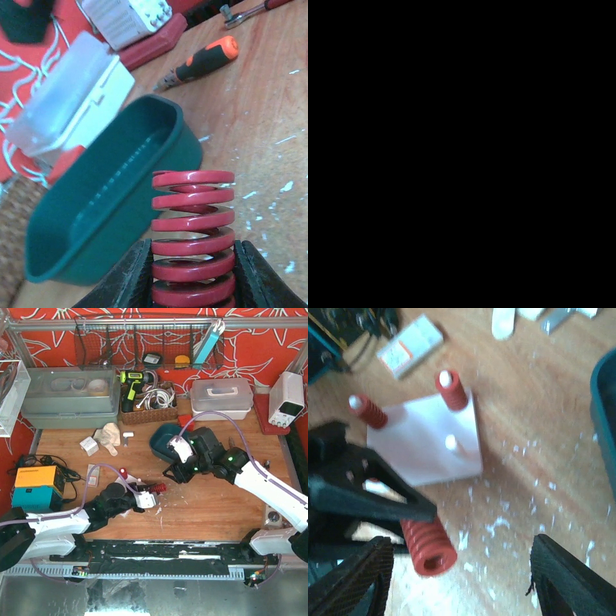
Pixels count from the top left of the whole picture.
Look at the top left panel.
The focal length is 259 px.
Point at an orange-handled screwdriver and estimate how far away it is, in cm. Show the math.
Location: (199, 62)
Endpoints: (190, 56), (201, 77)
Size in pixels = √((201 − 190)² + (77 − 56)²) = 24 px
Physical size ≈ 3.7 cm
Depth = focal length × physical size / size in pixels = 259 × 3.7 / 24 = 39.9 cm
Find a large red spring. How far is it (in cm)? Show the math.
Location: (191, 225)
Endpoints: (152, 244), (233, 243)
Size in pixels = √((233 − 152)² + (244 − 243)²) = 81 px
Physical size ≈ 2.6 cm
Depth = focal length × physical size / size in pixels = 259 × 2.6 / 81 = 8.3 cm
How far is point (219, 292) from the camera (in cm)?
7.5
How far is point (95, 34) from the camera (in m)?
0.756
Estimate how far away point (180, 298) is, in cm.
7.3
